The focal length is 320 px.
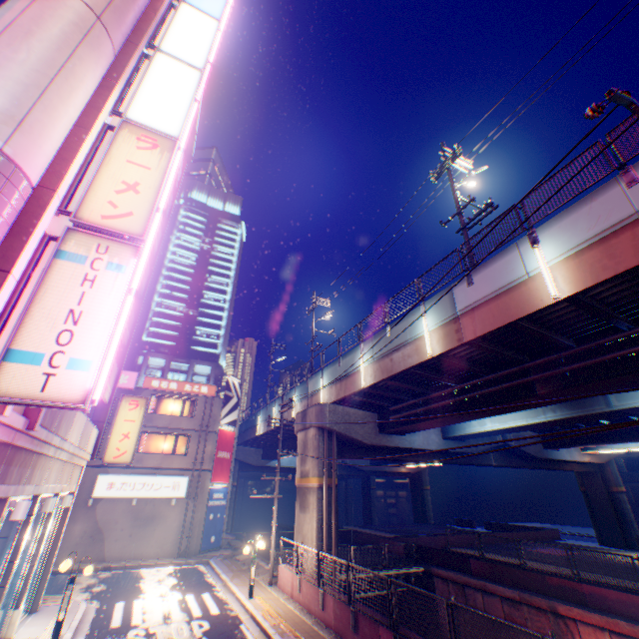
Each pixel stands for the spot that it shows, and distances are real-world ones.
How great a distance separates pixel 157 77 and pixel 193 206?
6783 cm

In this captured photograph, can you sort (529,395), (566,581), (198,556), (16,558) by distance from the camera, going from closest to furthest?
(16,558), (529,395), (566,581), (198,556)

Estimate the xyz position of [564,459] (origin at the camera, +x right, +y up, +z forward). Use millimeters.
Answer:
(21134, -12095, 27547)

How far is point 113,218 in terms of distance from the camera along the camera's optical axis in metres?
6.78

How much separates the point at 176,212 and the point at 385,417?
65.5 meters

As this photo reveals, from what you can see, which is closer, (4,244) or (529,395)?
(4,244)

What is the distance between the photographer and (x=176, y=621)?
12.6 m

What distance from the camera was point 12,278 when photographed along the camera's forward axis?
488 centimetres

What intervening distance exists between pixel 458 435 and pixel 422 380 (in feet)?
27.5

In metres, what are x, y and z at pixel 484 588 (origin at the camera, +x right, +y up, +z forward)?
(8.86, -14.44, 17.14)

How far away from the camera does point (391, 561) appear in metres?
20.3

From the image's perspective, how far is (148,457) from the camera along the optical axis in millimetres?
24781

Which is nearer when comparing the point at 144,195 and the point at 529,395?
the point at 144,195

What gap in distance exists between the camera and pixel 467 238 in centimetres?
1344

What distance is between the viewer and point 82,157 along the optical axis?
630cm

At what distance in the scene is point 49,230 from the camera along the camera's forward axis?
6.40 meters

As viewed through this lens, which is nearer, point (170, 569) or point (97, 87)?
point (97, 87)

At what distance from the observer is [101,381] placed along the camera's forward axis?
5582mm

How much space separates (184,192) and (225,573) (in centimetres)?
7181

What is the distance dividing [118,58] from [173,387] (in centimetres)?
2453

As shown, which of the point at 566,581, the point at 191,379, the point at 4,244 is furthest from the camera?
the point at 191,379

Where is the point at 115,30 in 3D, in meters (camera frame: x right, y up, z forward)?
(-4.74, 6.71, 7.42)

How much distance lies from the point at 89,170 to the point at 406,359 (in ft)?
41.9
